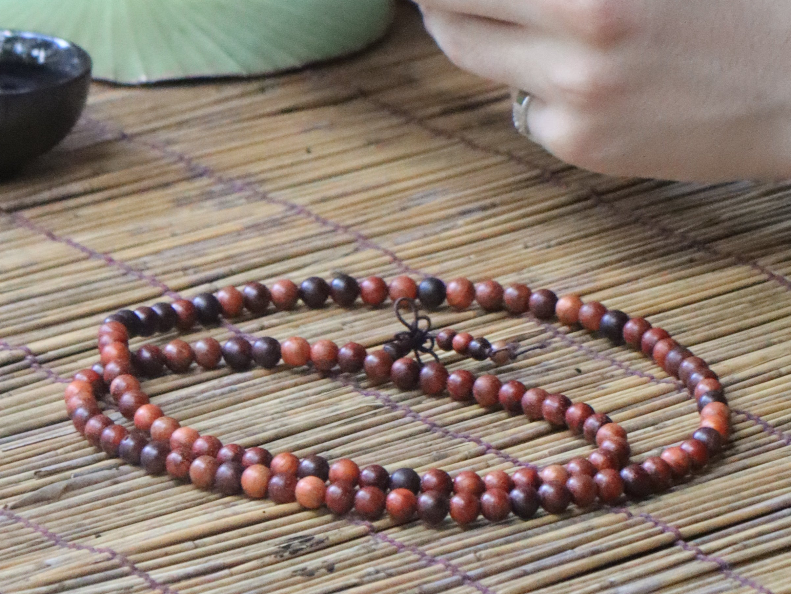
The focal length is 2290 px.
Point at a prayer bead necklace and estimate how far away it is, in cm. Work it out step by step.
Position in the image: (382, 369)
Edges: (74, 383), (727, 420)
Size in pixels = √((727 - 74)² + (420 - 383)²) = 654 px
Real size ≈ 15.8 cm
Depth = focal length · real size / size in pixels = 2290 · 15.8 / 654 = 55.3 cm
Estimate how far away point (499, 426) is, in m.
0.557
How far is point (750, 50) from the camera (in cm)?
60.1
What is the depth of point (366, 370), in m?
0.571
